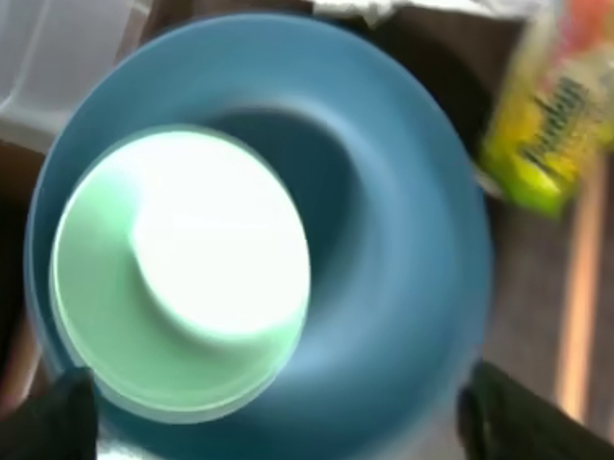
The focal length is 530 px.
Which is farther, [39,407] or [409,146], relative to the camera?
[409,146]

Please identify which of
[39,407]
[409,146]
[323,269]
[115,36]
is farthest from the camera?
[115,36]

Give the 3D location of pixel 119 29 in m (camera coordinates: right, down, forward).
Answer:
(-0.103, -0.109, 0.277)

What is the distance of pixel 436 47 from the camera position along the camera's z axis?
249mm

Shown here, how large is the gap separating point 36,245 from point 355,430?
0.539ft

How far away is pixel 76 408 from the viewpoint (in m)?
0.082

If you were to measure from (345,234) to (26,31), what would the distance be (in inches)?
6.52

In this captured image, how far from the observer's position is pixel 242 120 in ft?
0.855

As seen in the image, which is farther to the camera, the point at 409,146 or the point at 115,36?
the point at 115,36

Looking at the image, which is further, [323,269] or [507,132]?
[323,269]

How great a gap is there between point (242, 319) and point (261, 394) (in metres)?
0.036

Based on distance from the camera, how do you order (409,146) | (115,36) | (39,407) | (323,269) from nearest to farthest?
1. (39,407)
2. (409,146)
3. (323,269)
4. (115,36)

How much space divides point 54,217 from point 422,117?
0.557 feet

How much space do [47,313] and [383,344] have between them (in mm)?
153

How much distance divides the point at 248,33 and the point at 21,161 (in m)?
0.161

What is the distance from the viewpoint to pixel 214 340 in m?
0.261

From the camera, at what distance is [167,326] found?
0.266 metres

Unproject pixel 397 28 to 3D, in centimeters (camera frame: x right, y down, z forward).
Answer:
(4.3, -9.6, 25.2)

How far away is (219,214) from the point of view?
0.856 ft

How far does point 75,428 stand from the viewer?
81 mm

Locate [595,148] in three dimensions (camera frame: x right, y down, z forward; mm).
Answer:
(123, -35, 232)

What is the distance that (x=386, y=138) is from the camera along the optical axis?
0.235m

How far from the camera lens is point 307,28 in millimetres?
215
